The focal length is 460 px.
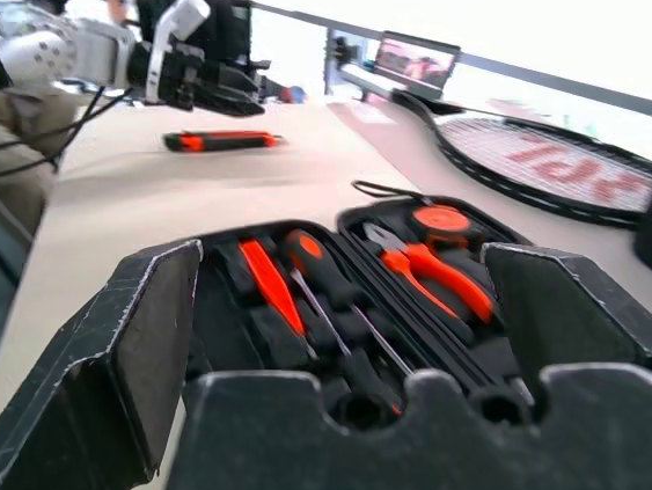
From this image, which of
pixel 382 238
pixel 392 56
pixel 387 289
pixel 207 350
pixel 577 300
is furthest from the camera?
pixel 392 56

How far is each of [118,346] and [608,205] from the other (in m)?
0.558

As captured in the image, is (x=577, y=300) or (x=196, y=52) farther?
(x=196, y=52)

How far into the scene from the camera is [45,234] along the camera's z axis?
37.8cm

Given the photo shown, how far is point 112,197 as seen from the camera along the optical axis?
0.441 meters

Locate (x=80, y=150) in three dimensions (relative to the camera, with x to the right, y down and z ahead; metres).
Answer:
(-0.289, -0.112, 0.529)

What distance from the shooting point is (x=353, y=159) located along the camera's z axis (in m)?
0.594

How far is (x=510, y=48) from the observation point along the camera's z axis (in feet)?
3.387

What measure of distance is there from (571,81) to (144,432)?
106.6 cm

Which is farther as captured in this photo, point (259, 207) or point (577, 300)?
point (259, 207)

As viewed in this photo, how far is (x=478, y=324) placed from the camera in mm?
313

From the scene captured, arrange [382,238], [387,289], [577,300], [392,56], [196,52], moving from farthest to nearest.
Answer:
[392,56] > [196,52] > [382,238] > [387,289] > [577,300]

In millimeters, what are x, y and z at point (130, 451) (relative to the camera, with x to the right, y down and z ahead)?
(-29, 31, 68)

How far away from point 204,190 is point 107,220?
0.338ft

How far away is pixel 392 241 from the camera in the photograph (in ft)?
1.254

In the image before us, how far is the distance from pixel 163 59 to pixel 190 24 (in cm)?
4.5

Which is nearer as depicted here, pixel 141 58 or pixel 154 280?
pixel 154 280

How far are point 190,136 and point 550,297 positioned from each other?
21.23 inches

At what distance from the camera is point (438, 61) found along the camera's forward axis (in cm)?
97.0

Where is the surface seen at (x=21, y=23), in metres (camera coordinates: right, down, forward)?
(-0.271, -0.197, 0.396)

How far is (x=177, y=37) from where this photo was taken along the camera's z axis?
0.458 metres

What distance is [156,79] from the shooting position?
455 millimetres
